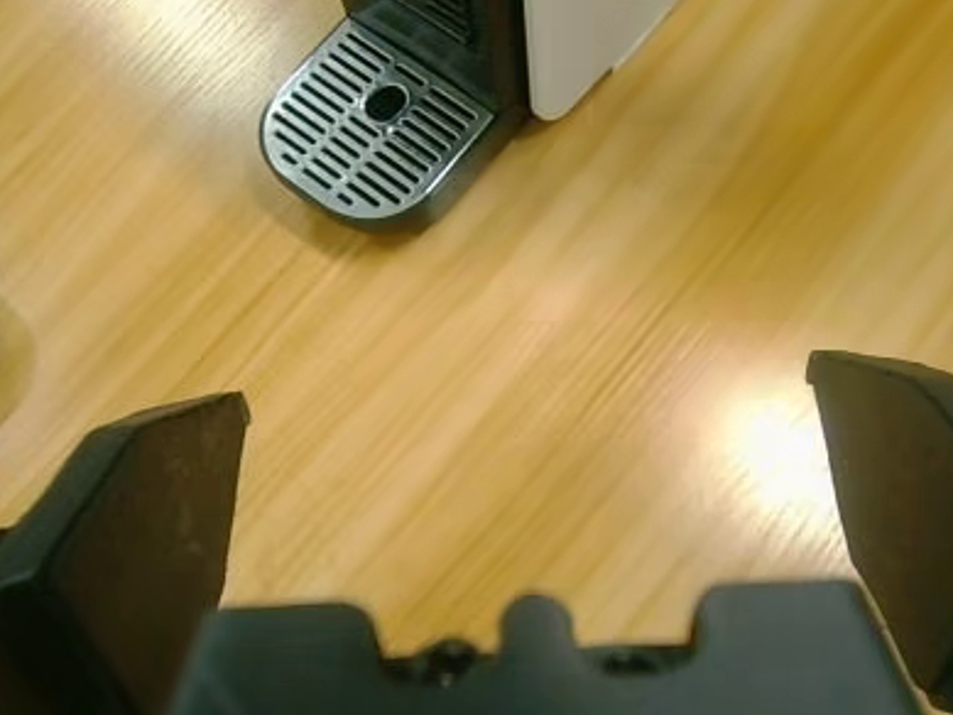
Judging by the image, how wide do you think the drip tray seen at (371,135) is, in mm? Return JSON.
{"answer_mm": 86}

